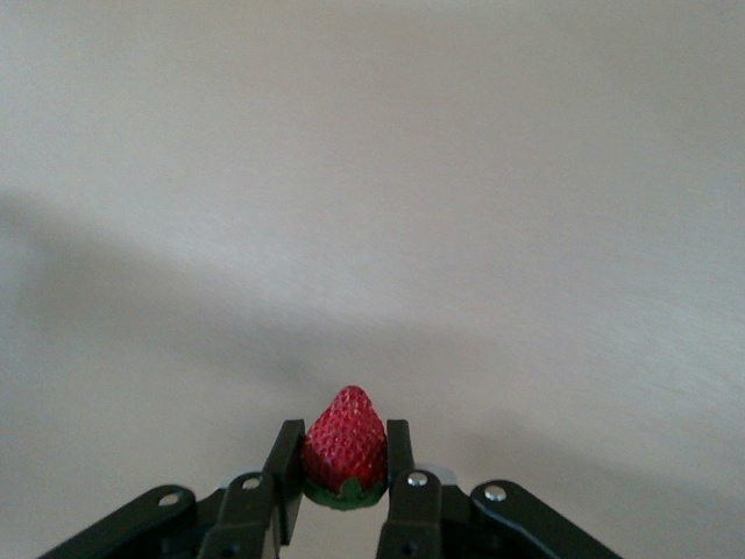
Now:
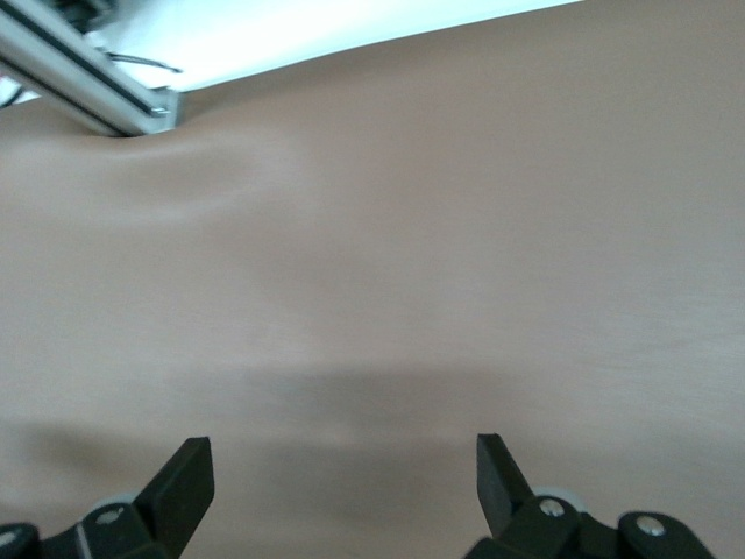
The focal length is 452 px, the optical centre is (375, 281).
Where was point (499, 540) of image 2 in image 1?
on the gripper
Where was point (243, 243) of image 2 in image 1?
[631, 38]
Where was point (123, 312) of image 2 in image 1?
[431, 110]
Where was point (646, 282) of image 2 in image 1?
out of view
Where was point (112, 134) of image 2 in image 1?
out of view
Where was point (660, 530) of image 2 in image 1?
on the gripper
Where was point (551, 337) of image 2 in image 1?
out of view
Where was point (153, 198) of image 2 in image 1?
out of view
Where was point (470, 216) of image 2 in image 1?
out of view
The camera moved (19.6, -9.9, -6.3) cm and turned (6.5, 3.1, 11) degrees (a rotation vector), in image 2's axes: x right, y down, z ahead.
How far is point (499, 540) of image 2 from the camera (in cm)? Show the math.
In image 1: it moves with the camera, so can't triangulate
Depth by eye ≈ 8.9 cm
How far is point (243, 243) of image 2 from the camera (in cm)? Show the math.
In image 1: (631, 38)
Lens distortion: small
Without the rotation = (631, 38) rotated by (-6.5, -3.1, -11) degrees = (545, 68)
Disparity in x = 545 − 243 = 302 px
Pixels from centre = 545 − 375 = 170 px
Depth = (focal length × move right − pixels from centre × move ahead) / disparity = (452 × 19.6 − 170 × (-6.3)) / 302 = (8859.2 − (-1071)) / 302 = 9930.2 / 302 = 32.9 cm
